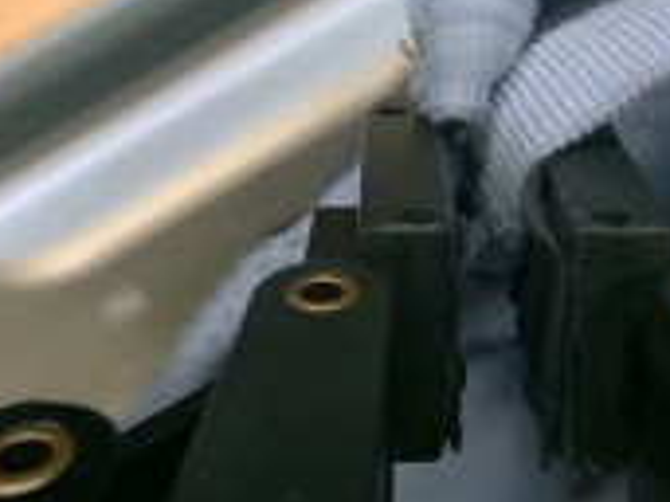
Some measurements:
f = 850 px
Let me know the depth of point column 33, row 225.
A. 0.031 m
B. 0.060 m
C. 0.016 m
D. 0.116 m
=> D.
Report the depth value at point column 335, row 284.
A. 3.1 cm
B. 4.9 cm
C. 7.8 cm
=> C.
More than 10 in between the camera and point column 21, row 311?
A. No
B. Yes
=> A.
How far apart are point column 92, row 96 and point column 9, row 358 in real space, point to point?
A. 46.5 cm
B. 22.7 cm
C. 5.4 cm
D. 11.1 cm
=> C.
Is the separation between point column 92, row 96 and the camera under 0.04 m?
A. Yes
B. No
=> B.
